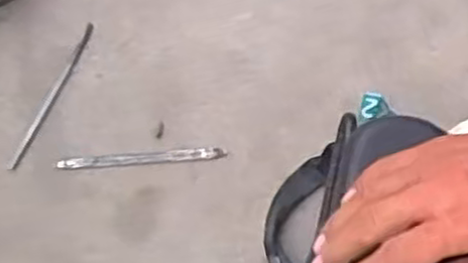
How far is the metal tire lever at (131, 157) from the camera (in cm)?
126.4
